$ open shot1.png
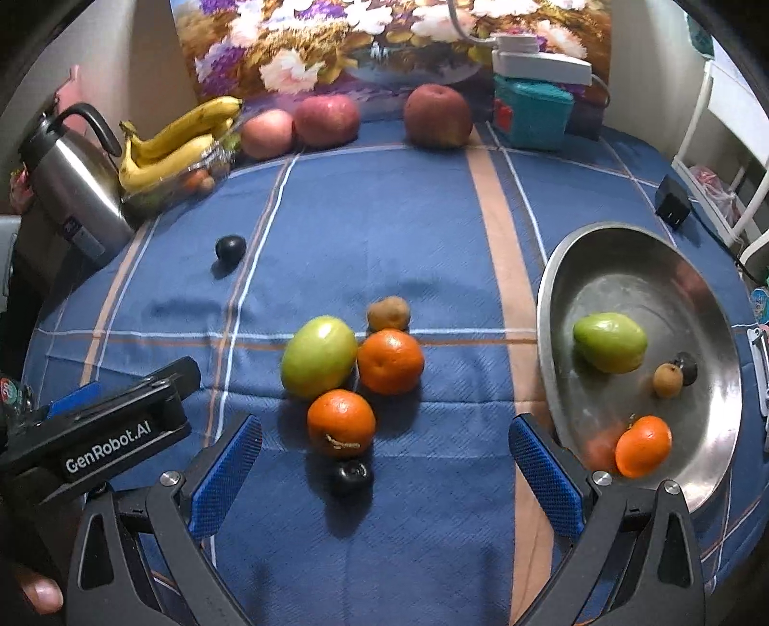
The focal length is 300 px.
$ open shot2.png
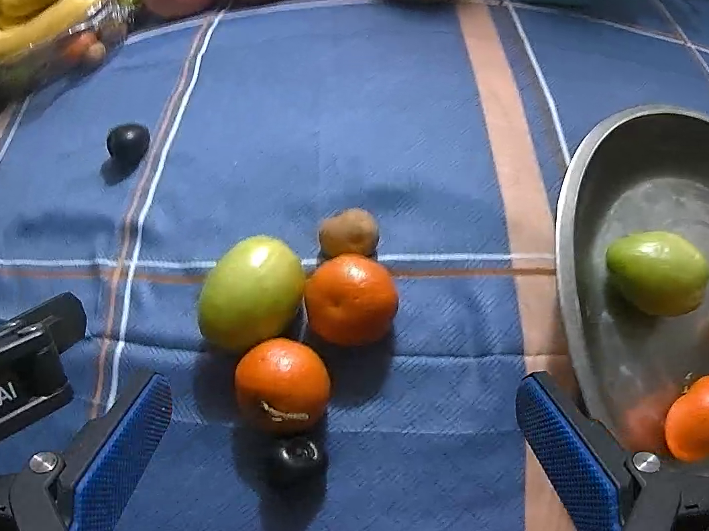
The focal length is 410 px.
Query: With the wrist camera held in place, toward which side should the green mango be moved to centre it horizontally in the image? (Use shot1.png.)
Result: left
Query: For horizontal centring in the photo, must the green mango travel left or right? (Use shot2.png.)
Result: left
